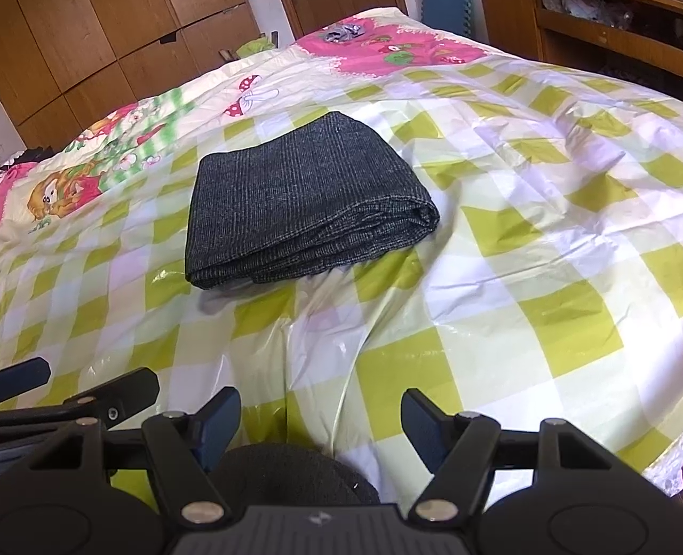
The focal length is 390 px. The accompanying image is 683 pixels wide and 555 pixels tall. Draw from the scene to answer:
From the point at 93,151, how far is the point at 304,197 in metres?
1.002

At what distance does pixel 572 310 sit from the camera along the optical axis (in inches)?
8.49

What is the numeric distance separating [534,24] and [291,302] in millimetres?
1292

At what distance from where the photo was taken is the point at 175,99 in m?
1.004

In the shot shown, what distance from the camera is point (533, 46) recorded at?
3.479 ft

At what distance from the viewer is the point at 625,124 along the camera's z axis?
0.347m

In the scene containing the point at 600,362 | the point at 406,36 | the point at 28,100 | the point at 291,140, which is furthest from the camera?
the point at 28,100

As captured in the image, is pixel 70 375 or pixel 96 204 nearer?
pixel 70 375

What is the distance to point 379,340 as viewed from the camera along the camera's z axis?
245 millimetres

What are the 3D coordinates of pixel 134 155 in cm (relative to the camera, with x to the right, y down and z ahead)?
(-41.9, -25.8, 71.5)

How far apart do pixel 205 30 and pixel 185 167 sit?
1828 millimetres

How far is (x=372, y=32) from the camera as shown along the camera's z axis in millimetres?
1013

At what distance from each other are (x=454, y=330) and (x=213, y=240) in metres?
0.226

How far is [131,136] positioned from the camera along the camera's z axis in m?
0.940

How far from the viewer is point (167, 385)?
0.871ft

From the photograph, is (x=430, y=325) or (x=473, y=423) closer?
(x=473, y=423)

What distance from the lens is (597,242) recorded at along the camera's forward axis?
0.801ft

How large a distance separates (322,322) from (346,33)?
1126mm

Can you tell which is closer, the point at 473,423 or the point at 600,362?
the point at 473,423

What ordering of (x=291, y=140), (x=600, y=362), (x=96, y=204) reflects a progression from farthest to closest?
1. (x=96, y=204)
2. (x=291, y=140)
3. (x=600, y=362)

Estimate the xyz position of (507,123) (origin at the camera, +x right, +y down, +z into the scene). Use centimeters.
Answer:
(19.8, -18.5, 42.2)

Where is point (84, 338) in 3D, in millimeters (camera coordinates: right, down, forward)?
(-274, 62, 359)

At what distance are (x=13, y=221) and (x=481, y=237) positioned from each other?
3.905 feet
